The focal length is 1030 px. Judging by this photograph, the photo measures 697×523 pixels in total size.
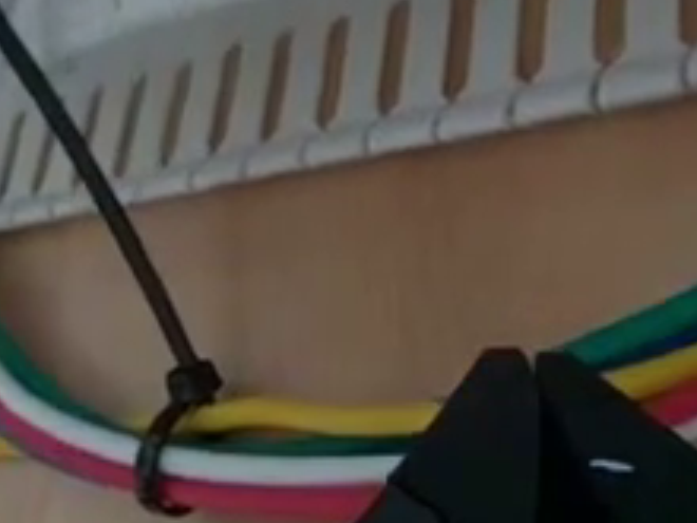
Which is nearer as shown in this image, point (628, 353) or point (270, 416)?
point (628, 353)

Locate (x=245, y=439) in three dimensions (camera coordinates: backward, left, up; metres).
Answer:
(-0.179, 0.017, -0.030)

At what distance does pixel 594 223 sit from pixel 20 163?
0.498 feet

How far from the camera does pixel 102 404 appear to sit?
21.1 centimetres

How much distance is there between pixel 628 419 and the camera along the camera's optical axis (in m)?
0.084

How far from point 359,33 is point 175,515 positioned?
0.094m

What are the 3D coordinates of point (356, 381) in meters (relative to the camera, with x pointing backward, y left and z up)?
(-0.174, -0.002, -0.020)

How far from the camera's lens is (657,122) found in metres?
0.153

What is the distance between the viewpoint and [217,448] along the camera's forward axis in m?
0.180

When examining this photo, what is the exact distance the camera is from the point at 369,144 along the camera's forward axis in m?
0.185

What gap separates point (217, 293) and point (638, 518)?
14.1cm

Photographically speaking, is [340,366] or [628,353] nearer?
[628,353]

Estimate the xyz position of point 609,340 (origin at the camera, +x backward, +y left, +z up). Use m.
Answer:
(-0.140, -0.036, -0.011)

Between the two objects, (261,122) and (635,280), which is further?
(261,122)

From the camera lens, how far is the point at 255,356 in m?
0.189

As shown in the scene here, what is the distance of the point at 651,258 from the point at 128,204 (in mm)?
120

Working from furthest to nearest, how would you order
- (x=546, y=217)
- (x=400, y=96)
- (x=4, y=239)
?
(x=4, y=239), (x=400, y=96), (x=546, y=217)

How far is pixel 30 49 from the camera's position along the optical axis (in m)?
0.179

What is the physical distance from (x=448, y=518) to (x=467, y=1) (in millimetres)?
131

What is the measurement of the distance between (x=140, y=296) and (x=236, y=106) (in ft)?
0.142

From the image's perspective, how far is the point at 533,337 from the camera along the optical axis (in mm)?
156

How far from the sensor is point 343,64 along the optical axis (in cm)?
19.9

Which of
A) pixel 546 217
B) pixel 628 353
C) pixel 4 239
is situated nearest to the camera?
pixel 628 353
